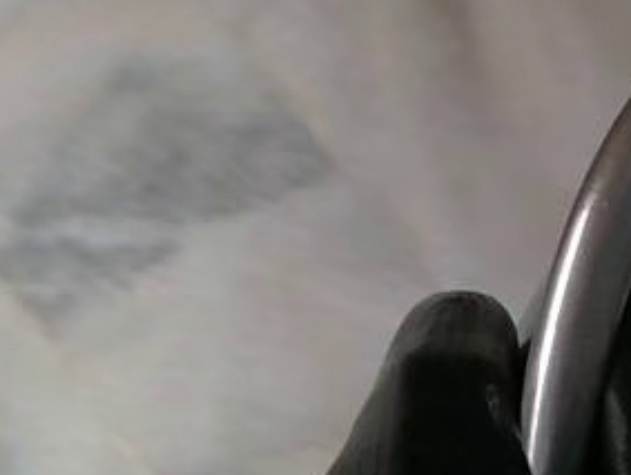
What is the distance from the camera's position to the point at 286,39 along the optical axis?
730mm

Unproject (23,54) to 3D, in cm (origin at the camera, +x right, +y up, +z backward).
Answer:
(-23.1, 14.7, -77.4)

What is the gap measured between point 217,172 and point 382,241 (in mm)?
137

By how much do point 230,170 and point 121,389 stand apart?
18.0 cm

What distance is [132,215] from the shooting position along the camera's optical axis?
0.71 m

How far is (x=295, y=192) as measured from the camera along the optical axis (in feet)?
2.27

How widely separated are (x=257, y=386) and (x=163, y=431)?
74mm

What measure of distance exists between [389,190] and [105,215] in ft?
0.70

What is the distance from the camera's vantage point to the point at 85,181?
0.72 m

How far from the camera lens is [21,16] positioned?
78.5 centimetres

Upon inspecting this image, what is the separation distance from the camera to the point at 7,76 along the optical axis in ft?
2.52

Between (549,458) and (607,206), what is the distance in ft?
0.07

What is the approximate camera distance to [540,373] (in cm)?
7.0

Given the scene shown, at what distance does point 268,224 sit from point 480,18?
236mm

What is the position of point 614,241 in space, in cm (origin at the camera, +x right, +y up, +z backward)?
(2.5, 0.0, -7.4)

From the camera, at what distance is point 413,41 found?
0.71 m

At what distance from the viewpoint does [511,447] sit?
0.06 m

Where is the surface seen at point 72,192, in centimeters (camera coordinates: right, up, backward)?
(-18.2, 3.4, -72.5)
